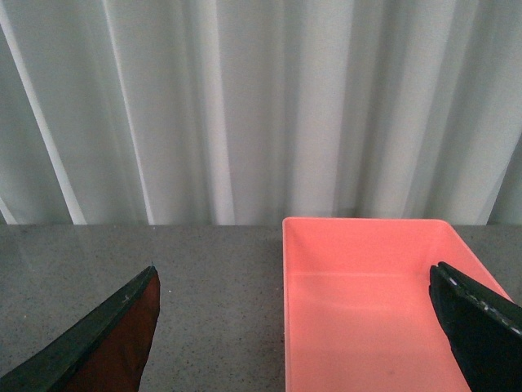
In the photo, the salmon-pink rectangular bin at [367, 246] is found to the right of the gripper.
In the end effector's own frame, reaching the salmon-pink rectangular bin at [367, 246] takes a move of 15.9 cm to the right, 25.1 cm down and 33.3 cm forward.
